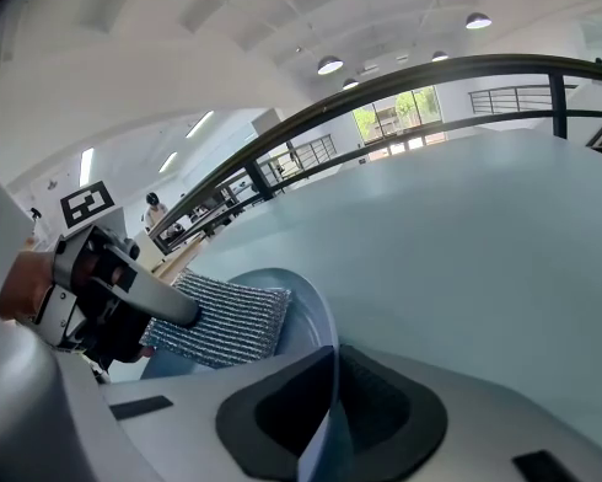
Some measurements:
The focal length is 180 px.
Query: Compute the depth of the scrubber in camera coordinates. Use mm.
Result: Approximately 158 mm.
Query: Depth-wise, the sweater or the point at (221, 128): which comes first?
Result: I don't see any sweater in this image.
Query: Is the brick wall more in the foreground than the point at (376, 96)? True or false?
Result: I don't see the brick wall anywhere in the frame.
